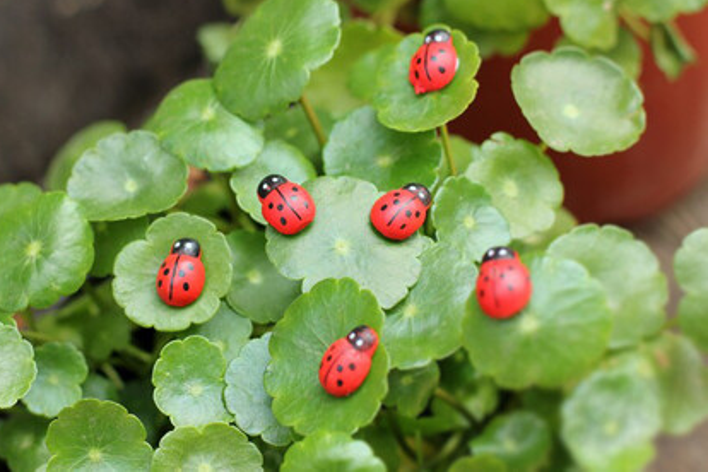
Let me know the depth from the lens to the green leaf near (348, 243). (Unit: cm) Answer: 25.7
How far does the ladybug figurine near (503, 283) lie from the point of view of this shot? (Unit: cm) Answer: 22.7
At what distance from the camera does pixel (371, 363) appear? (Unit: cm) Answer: 24.0
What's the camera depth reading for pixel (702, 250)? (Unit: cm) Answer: 23.9
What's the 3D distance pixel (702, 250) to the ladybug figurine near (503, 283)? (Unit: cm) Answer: 3.8
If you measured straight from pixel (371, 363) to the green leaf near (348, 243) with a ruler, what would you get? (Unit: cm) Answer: 2.7
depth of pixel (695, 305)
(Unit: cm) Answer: 23.4
